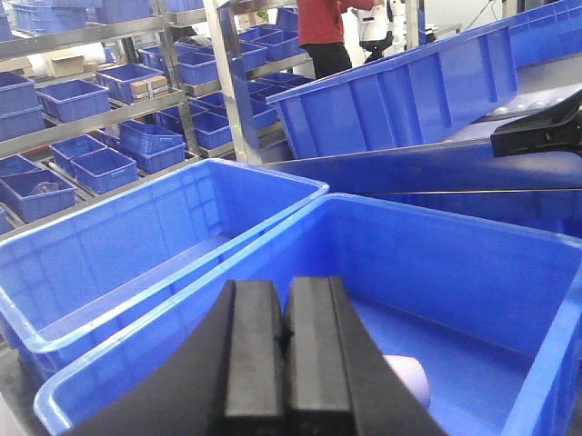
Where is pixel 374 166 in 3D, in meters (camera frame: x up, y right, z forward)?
(0.044, 0.137, 0.657)

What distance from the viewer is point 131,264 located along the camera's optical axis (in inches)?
30.96

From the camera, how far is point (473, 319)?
1.717 ft

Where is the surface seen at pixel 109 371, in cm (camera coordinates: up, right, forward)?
(-15.6, -15.2, 40.2)

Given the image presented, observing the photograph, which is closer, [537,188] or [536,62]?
[537,188]

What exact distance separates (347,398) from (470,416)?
0.45m

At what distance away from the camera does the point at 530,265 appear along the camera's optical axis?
45.2 cm

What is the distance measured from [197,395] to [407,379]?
395mm

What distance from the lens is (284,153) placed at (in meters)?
0.96

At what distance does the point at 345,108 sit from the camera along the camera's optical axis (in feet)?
2.68

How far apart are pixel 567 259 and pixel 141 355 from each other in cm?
41.1

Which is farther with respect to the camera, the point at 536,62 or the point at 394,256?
the point at 536,62

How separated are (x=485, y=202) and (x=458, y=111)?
15.29 inches

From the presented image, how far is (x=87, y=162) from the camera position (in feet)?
7.48

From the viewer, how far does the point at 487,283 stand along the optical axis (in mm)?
494

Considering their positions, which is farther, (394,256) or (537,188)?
(394,256)

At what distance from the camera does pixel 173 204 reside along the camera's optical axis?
831 millimetres

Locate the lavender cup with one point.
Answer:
(412,379)
